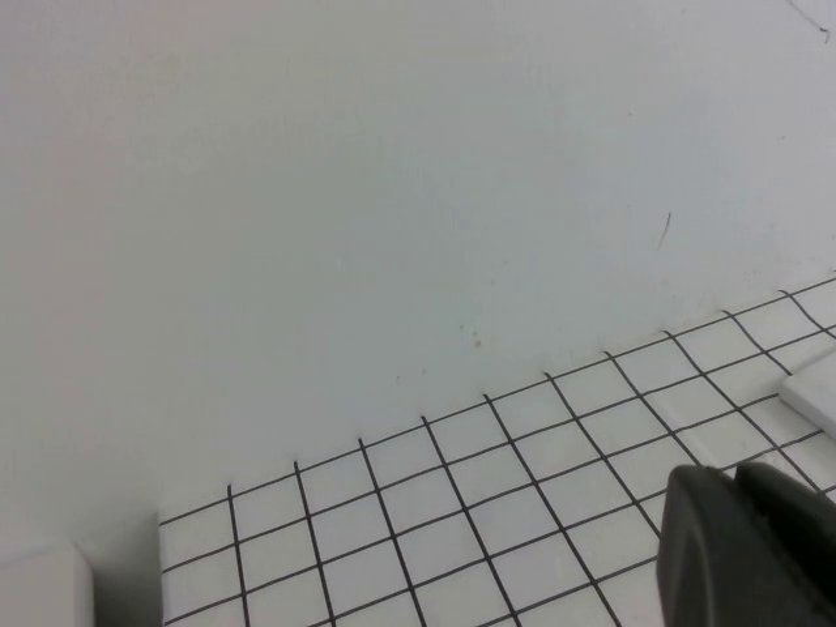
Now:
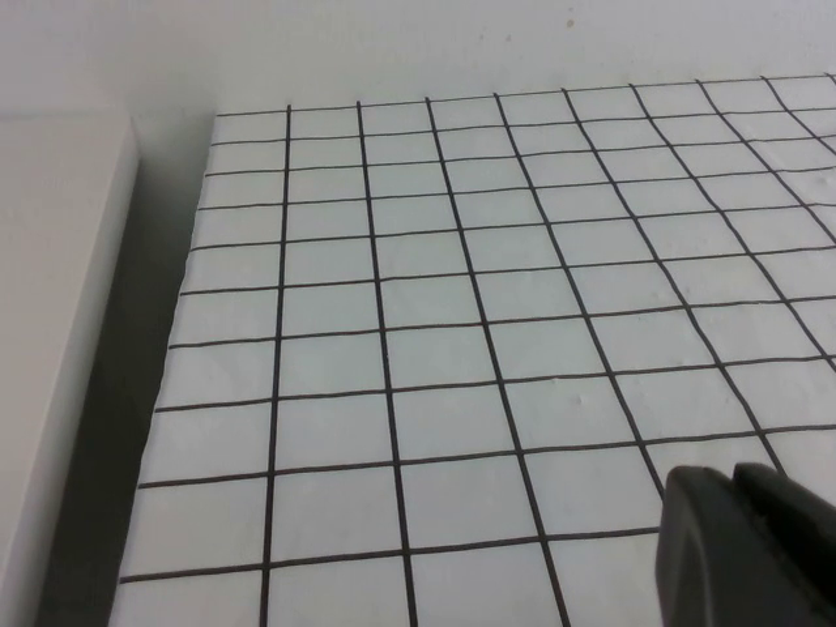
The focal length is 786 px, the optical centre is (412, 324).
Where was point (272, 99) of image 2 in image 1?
[211, 485]
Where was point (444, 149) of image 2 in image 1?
[392, 517]
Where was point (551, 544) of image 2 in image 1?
out of view
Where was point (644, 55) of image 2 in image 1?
[554, 349]
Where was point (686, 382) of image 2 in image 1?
out of view
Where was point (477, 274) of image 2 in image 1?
out of view
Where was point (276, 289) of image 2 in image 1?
out of view
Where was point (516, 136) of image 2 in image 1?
[457, 479]
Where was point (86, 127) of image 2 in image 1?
[33, 573]
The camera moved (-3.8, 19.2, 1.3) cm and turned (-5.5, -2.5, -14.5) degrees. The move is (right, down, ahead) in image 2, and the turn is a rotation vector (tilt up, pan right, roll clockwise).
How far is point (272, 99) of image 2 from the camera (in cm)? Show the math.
Match in image 1: (211, 485)
Lens distortion: small
Without the rotation = (211, 485) rotated by (5.5, 2.5, 14.5) degrees = (225, 358)
Parallax in y = 358 − 99 = 259 px
Pixels from centre = 358 − 324 = 34 px
Depth = (focal length × move down − pixels from centre × move ahead) ÷ parallax = (786 × 19.2 − 34 × 1.3) ÷ 259 = (15091.2 − 44.2) ÷ 259 = 15047 ÷ 259 = 58.1 cm
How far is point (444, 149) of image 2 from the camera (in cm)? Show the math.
Match in image 1: (392, 517)
Lens distortion: small
Without the rotation = (392, 517) rotated by (5.5, 2.5, 14.5) degrees = (389, 433)
Parallax in y = 433 − 149 = 284 px
Pixels from centre = 433 − 324 = 109 px
Depth = (focal length × move down − pixels from centre × move ahead) ÷ parallax = (786 × 19.2 − 109 × 1.3) ÷ 284 = (15091.2 − 141.7) ÷ 284 = 14949.5 ÷ 284 = 52.6 cm
